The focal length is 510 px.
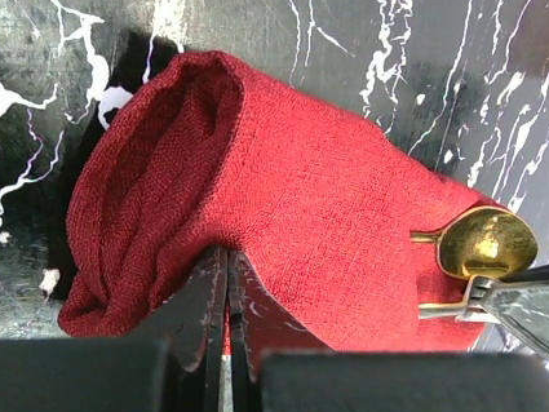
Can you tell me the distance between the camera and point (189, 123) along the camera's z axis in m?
0.128

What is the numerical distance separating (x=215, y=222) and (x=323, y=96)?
0.209ft

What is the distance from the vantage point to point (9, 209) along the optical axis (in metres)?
0.110

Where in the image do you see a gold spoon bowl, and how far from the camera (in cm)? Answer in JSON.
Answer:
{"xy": [487, 242], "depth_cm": 26.9}

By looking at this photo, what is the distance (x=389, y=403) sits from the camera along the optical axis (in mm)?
37

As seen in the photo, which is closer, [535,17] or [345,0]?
[345,0]

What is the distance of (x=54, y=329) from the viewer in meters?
0.133

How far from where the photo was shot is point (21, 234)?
0.377 feet

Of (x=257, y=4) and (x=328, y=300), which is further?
(x=328, y=300)

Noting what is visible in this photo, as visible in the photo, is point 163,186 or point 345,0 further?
point 345,0

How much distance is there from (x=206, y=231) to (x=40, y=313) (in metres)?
0.049

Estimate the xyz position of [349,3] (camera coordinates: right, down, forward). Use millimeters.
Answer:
(23, -63, 156)

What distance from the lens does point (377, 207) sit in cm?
19.0

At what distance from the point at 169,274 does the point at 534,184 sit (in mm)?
299

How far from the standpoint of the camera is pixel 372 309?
0.662ft

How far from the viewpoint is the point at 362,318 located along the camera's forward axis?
19.8 cm

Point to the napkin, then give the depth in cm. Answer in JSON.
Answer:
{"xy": [299, 193], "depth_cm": 15.7}

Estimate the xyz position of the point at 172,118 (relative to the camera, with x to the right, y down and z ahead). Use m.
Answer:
(-0.027, -0.023, 0.129)

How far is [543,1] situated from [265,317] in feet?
0.749
